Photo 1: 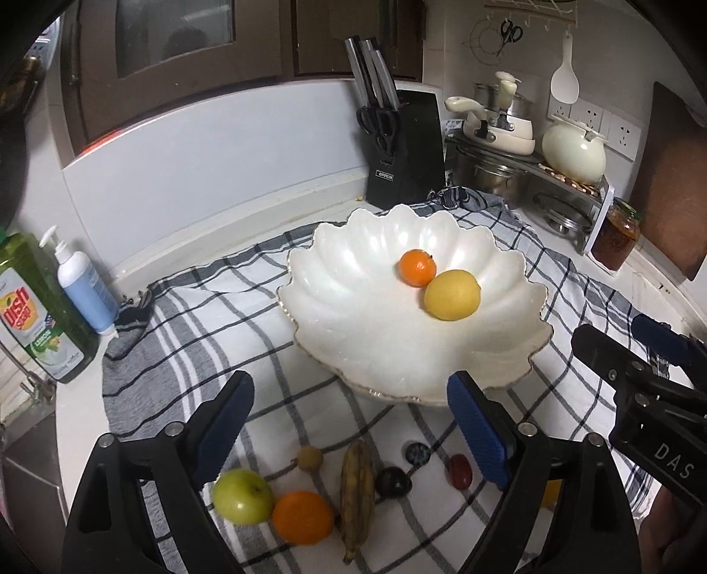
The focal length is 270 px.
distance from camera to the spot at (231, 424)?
Around 8.3 centimetres.
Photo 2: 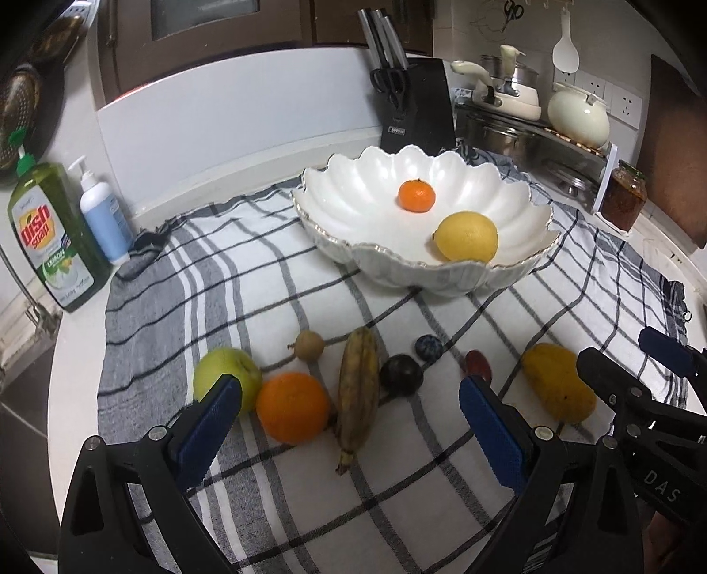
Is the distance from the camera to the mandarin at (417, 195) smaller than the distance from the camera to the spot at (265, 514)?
No
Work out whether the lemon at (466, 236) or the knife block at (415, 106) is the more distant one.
The knife block is more distant.
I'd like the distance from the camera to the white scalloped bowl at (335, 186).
32.4 centimetres from the camera.
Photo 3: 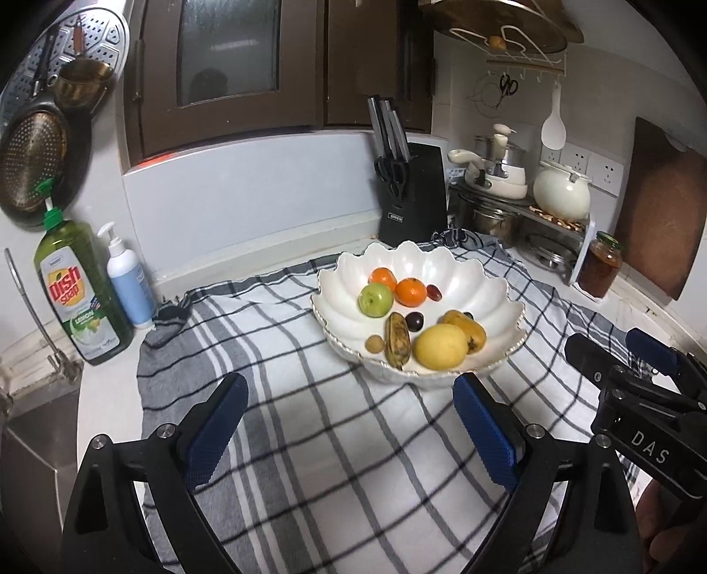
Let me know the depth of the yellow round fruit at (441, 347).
About 28.2 centimetres.
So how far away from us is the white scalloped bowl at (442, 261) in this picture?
Looks like 44.2 centimetres.
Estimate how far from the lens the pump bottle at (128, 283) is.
I'd say 31.4 centimetres.
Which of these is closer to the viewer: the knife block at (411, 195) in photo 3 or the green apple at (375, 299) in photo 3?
The green apple is the nearer one.
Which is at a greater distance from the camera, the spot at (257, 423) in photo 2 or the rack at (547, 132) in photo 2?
The rack at (547, 132) in photo 2 is farther.
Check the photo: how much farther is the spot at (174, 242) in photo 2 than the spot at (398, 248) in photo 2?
Looks like 5.5 centimetres.
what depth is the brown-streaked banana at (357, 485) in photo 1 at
It's 16.5 centimetres away.
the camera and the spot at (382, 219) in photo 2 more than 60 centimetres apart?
No
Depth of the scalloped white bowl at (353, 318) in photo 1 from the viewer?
Somewhere near 30.6 centimetres.
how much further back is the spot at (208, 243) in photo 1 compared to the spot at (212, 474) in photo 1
By about 32.8 centimetres.
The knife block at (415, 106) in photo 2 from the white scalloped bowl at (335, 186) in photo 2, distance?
25.3 centimetres
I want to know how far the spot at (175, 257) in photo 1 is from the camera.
Depth: 36.4 centimetres.
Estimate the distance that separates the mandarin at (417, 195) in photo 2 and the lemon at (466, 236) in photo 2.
Best guess: 12.8 centimetres.
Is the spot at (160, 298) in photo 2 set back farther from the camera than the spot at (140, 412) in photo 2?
Yes
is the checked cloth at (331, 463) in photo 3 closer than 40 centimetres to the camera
Yes
